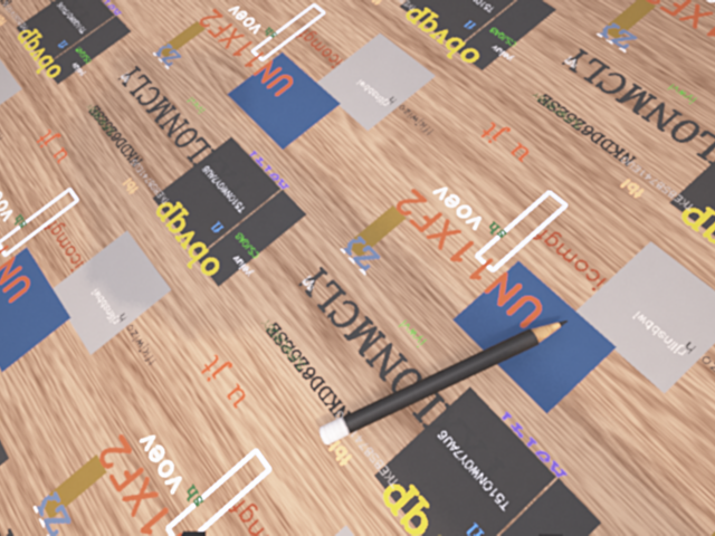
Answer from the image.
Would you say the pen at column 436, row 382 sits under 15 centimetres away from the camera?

no

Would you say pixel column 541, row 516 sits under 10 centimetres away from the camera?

no

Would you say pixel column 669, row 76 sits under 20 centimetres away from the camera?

no

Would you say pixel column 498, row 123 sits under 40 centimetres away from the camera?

yes

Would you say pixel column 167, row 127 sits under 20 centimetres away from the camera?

no

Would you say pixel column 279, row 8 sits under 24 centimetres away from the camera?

no

